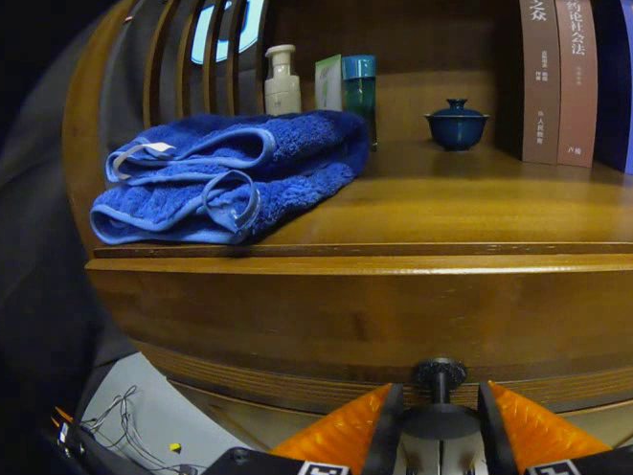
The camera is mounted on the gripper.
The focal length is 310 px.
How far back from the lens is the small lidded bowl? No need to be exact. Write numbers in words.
Eleven inches
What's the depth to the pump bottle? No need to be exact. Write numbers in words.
Fourteen inches
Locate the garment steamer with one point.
Garment steamer not found
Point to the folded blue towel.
(229, 174)
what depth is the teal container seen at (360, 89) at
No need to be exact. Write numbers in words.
Thirteen inches
